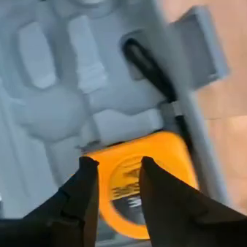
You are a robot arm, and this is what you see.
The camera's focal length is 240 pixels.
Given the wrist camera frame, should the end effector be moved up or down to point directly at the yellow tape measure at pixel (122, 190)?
down
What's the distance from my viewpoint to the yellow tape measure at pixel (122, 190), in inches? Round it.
5 inches
